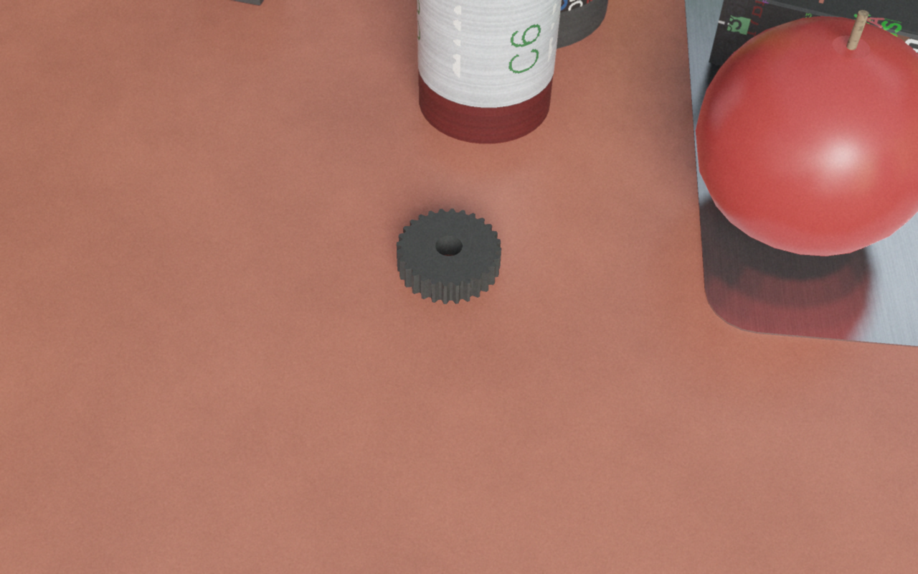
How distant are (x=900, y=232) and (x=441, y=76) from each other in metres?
0.144

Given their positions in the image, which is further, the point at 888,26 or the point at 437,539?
the point at 888,26

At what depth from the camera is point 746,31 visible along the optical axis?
1.130 feet

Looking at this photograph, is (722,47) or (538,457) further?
(722,47)

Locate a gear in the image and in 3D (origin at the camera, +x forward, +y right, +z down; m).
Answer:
(448, 271), at (0.287, -0.003, -0.004)

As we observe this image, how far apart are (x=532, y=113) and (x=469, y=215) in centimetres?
4.9

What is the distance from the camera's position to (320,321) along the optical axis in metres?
0.285

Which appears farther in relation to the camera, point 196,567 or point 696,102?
point 696,102

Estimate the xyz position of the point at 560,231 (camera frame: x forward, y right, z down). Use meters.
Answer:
(0.308, 0.030, -0.016)

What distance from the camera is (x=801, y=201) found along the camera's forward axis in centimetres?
26.7

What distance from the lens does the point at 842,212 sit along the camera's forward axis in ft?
0.874

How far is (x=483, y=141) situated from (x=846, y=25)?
0.367 ft

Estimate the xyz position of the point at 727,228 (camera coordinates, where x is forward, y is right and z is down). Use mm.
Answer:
(309, 79, -17)

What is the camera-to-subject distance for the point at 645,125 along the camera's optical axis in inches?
13.35

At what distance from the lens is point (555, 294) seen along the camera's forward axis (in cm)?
29.3

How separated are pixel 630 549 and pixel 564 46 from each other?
0.189 metres

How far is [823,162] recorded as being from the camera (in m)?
0.261

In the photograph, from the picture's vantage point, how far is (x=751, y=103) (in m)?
0.269
